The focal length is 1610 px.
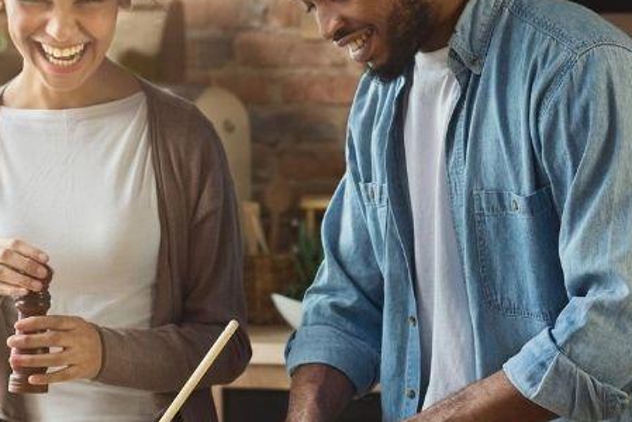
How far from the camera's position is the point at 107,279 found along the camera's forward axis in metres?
2.29

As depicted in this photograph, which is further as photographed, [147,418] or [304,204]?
[304,204]

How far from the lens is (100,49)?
7.59 ft

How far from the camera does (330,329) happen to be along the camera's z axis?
7.61ft

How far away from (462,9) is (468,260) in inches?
13.2

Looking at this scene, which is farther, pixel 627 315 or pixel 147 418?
pixel 147 418

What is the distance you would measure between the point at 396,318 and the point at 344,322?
0.11 meters

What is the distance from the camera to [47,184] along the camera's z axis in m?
2.32

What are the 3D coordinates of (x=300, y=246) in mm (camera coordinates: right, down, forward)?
(-37, 84, 3794)

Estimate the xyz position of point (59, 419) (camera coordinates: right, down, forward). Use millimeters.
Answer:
(-359, 293, 2253)

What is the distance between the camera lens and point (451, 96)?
220cm

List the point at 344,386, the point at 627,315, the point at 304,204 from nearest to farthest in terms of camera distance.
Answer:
the point at 627,315, the point at 344,386, the point at 304,204

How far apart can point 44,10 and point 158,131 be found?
0.24 metres

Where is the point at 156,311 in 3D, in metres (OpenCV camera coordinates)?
(-0.23, 0.14, 2.30)

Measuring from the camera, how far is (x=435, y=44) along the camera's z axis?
2.19m

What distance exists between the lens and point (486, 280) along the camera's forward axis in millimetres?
2128

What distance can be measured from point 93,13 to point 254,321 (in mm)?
1577

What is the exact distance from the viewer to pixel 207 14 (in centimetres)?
410

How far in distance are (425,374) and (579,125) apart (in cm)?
44

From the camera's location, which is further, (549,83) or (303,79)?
(303,79)

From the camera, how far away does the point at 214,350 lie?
1.92 m

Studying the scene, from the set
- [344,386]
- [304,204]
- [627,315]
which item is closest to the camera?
[627,315]

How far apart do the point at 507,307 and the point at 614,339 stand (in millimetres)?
241
